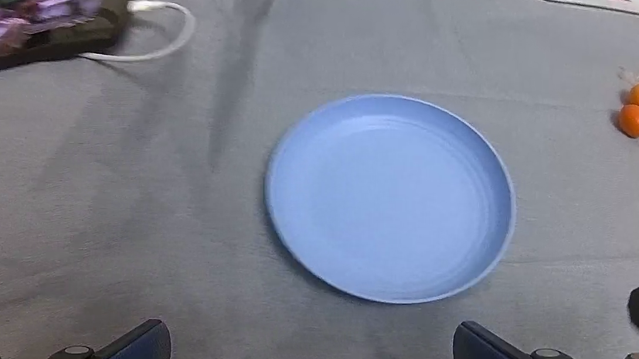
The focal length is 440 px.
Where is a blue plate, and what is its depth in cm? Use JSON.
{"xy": [387, 194], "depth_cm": 35.6}
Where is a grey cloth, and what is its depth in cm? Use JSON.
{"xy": [81, 199], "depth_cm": 22.1}
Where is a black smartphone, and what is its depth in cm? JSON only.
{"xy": [68, 21], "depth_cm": 24.0}
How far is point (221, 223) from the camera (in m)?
0.321
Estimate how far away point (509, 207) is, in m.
0.325
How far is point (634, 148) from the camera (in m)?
0.386
